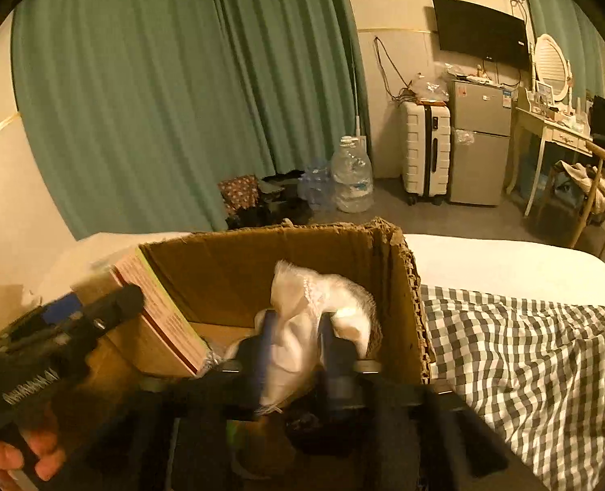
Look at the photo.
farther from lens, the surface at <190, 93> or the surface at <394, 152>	surface at <394, 152>
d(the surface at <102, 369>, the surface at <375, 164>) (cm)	196.2
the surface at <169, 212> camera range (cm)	113.4
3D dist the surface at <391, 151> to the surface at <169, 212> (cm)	154.1
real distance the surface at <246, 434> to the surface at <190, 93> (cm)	157.0
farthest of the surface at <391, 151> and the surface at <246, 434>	surface at <391, 151>
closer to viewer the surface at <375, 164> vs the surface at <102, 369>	surface at <102, 369>
